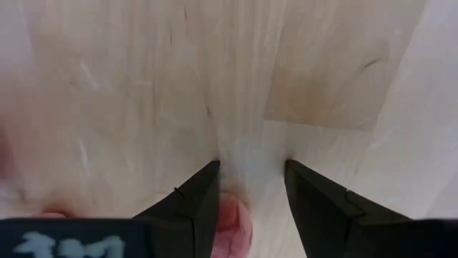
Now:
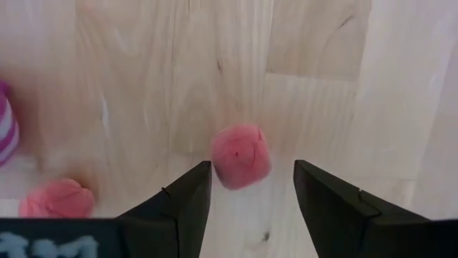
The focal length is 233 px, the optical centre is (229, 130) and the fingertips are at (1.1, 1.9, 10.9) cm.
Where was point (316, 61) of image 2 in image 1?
[327, 108]
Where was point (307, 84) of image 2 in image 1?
[312, 130]
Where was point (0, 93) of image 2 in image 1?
out of view
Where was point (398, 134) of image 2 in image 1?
[409, 183]
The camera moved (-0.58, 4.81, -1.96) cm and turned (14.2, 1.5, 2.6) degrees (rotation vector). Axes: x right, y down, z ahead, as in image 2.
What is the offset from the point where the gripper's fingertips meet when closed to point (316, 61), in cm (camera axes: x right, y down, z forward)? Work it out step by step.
Same point in image 1: (327, 108)
Lens distortion: small
Corrected for the turn = (327, 108) rotated by (-14.2, -1.5, -2.6) degrees = (321, 162)
Shift in y = 162 - 61 = 101 px
Pixels from centre = 162 - 130 = 32 px
Depth = (focal length * move down - pixels from centre * move ahead) / shift = (233 * 4.81 - 32 * (-1.96)) / 101 = (1120.73 - (-62.72)) / 101 = 1183.45 / 101 = 11.7 cm
Right of the camera = (x - centre x) * depth / focal length = (316 - 229) * 11.7 / 233 = 4.4 cm
Down from the camera = (y - centre y) * depth / focal length = (61 - 130) * 11.7 / 233 = -3.5 cm
Offset = (right, down, depth) - fingertips = (4.4, -3.5, 11.7) - (1.1, 1.9, 10.9) = (3.3, -5.4, 0.8) cm
Is that point where the fingertips would close? no
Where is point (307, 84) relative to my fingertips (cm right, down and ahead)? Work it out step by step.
Same point in image 1: (312, 130)
Lens distortion: small
Corrected for the turn = (312, 130) rotated by (-14.2, -1.5, -2.6) degrees = (309, 185)
Shift in y = 185 - 84 = 101 px
Pixels from centre = 185 - 130 = 55 px
Depth = (focal length * move down - pixels from centre * move ahead) / shift = (233 * 4.81 - 55 * (-1.96)) / 101 = (1120.73 - (-107.8)) / 101 = 1228.53 / 101 = 12.2 cm
Right of the camera = (x - centre x) * depth / focal length = (307 - 229) * 12.2 / 233 = 4.1 cm
Down from the camera = (y - centre y) * depth / focal length = (84 - 130) * 12.2 / 233 = -2.4 cm
Offset = (right, down, depth) - fingertips = (4.1, -2.4, 12.2) - (1.1, 1.9, 10.9) = (3.0, -4.3, 1.3) cm
Is that point where the fingertips would close? no
